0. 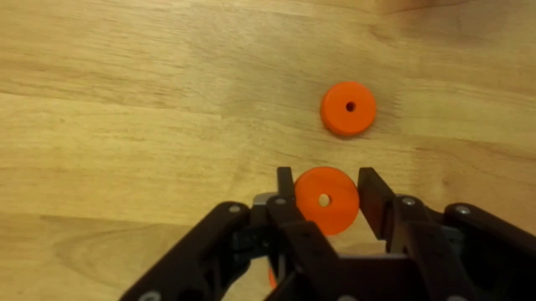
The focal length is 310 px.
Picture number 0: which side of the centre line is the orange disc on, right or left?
right

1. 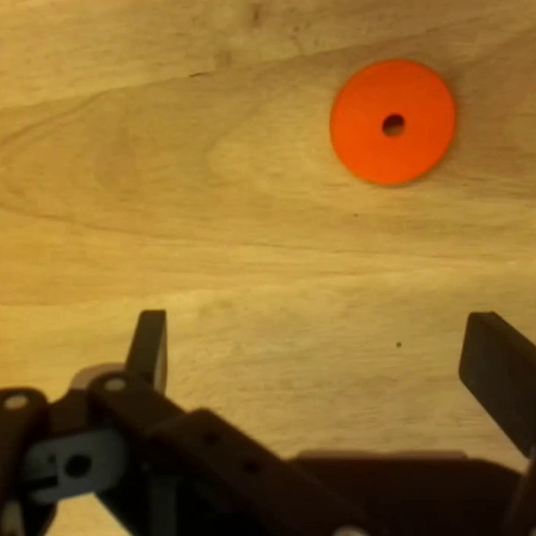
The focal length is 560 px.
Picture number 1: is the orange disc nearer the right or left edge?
right

